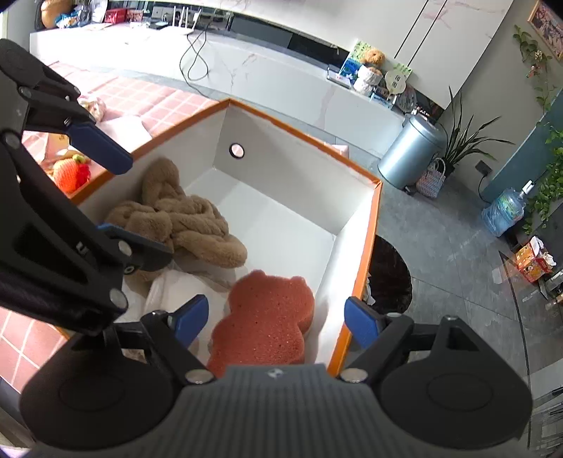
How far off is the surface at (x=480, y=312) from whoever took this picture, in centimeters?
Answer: 104
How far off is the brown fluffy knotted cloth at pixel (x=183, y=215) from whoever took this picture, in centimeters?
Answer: 22
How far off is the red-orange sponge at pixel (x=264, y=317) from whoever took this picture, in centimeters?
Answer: 21
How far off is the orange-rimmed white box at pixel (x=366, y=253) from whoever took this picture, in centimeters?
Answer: 21
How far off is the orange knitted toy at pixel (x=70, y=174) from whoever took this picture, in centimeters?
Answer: 25
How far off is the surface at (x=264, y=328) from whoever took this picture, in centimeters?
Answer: 20
